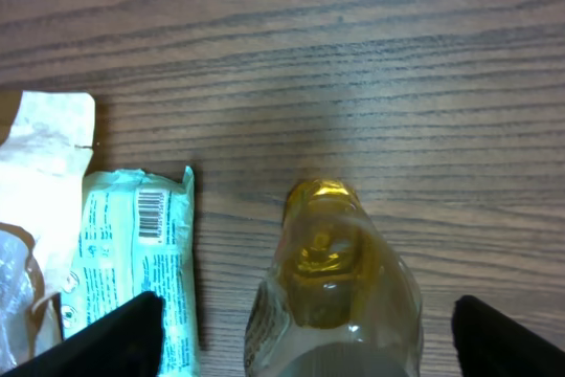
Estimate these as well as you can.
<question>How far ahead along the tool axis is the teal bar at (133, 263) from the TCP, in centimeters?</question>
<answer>7.5</answer>
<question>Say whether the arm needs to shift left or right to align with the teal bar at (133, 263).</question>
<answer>left</answer>
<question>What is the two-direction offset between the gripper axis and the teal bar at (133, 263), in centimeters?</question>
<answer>left: 9.9, down: 4.1</answer>
